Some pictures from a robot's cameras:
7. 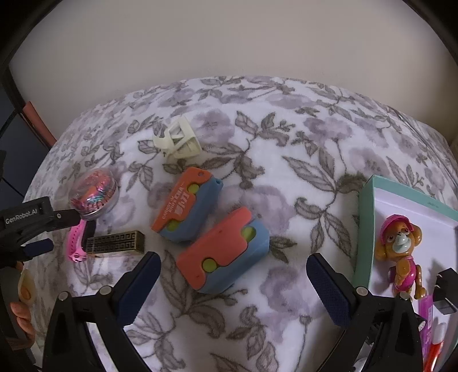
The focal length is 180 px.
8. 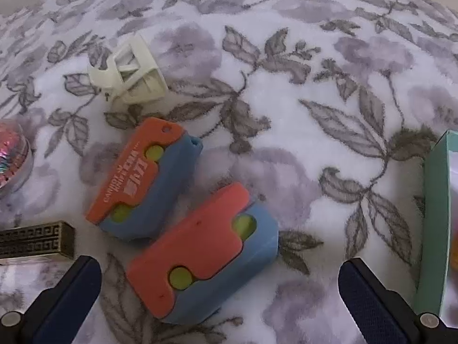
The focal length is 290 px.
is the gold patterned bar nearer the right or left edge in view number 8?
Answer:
left
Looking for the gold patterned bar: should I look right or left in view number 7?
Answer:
left
